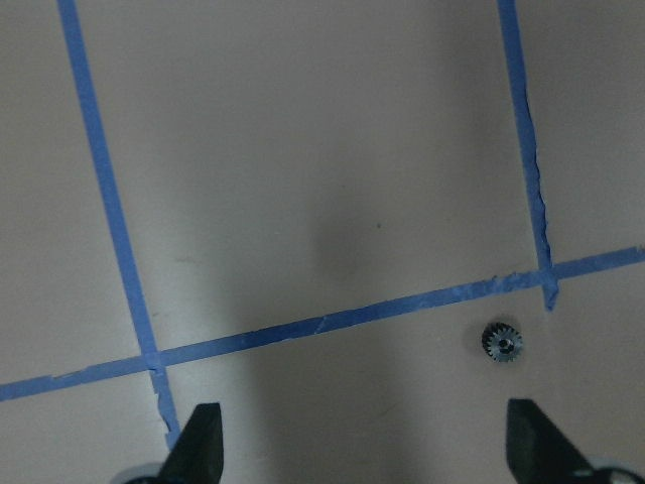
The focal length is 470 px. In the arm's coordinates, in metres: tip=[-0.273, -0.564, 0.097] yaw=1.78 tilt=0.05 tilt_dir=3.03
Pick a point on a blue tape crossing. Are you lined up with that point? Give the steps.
Blue tape crossing: at (550, 279)
Where the gripper would land: (344, 325)
Gap right in the image ≈ 0.124 m
Gap up in the image ≈ 0.025 m
Image right, in the arm's axes = (cos(yaw), sin(yaw)) = (cos(1.78), sin(1.78)) = (-0.208, 0.978)
Image up, in the arm's axes = (-sin(yaw), cos(yaw)) = (-0.978, -0.208)
Move = gap right × image right + gap up × image up = 0.124 × (-0.208, 0.978) + 0.025 × (-0.978, -0.208) = (-0.050, 0.116) m
New position = tip + move = (-0.273, -0.564) + (-0.050, 0.116) = (-0.323, -0.448) m
Distance to move = √((-0.050)² + 0.116²) = 0.126 m
Lined up (within 0.02 m)? 0.126 ≥ 0.02, so no
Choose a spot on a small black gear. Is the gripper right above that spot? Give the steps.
Small black gear: at (501, 344)
Where the gripper would land: (344, 325)
Gap right in the image ≈ 0.094 m
Gap up in the image ≈ -0.014 m
Image right, in the arm's axes = (cos(yaw), sin(yaw)) = (cos(1.78), sin(1.78)) = (-0.208, 0.978)
Image up, in the arm's axes = (-sin(yaw), cos(yaw)) = (-0.978, -0.208)
Move = gap right × image right + gap up × image up = 0.094 × (-0.208, 0.978) + (-0.014) × (-0.978, -0.208) = (-0.006, 0.095) m
New position = tip + move = (-0.273, -0.564) + (-0.006, 0.095) = (-0.279, -0.469) m
Distance to move = √((-0.006)² + 0.095²) = 0.095 m
Lined up (within 0.02 m)? 0.095 ≥ 0.02, so no
